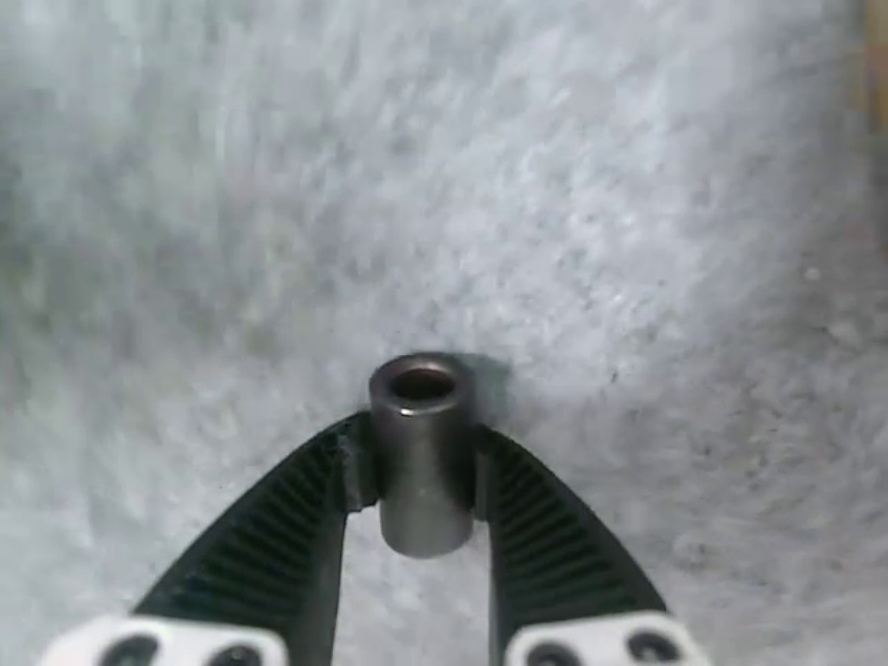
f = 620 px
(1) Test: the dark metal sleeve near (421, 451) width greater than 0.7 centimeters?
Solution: yes
